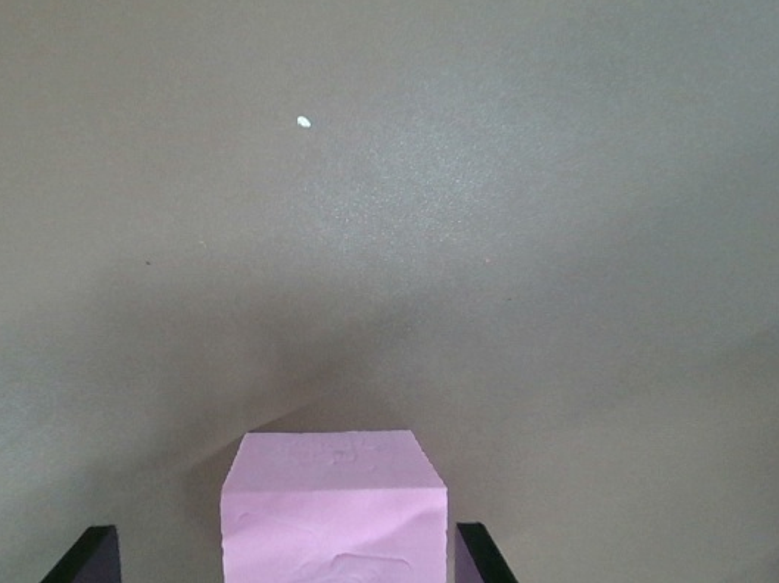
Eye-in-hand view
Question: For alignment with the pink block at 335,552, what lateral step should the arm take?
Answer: 14 mm right

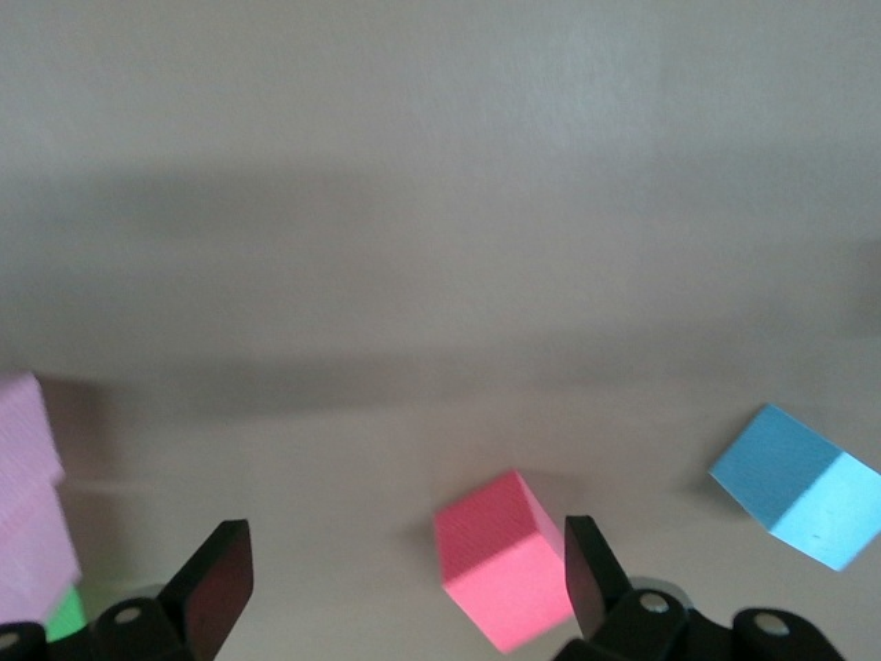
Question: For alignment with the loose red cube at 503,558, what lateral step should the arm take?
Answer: 43 mm right

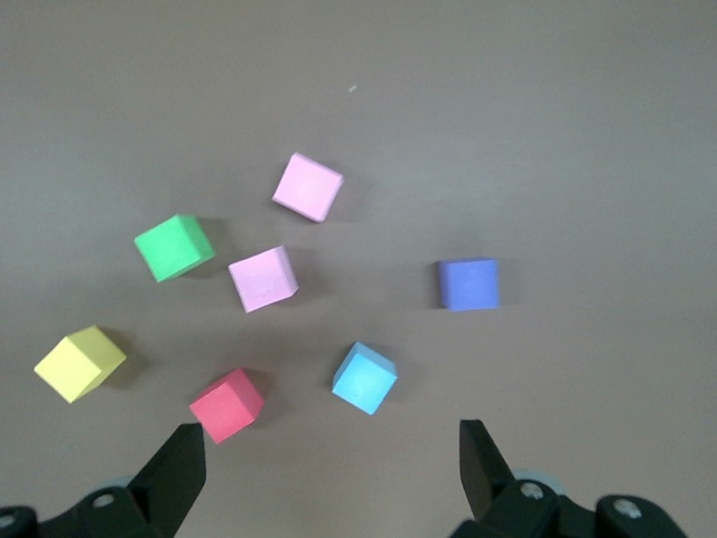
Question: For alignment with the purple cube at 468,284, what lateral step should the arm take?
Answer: 146 mm right

